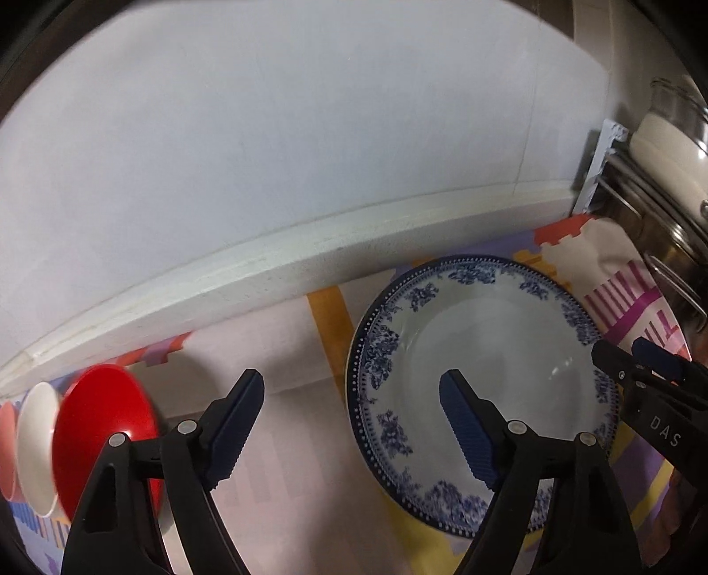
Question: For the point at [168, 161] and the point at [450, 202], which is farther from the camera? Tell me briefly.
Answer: My answer is the point at [450, 202].

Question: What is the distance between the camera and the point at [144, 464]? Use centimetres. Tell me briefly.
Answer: Its depth is about 5.4 cm.

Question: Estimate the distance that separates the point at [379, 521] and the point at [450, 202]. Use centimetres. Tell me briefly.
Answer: Close to 24.1 cm.

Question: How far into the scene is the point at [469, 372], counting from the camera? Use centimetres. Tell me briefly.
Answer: Depth: 16.7 cm.

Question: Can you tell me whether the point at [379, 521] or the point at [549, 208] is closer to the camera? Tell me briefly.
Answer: Looks like the point at [379, 521].

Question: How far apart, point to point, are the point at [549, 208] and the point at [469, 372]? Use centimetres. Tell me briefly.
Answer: Roughly 23.4 cm.

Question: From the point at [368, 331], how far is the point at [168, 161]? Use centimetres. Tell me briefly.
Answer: 16.7 cm

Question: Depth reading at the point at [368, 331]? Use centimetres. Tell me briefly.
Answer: 18.0 cm.

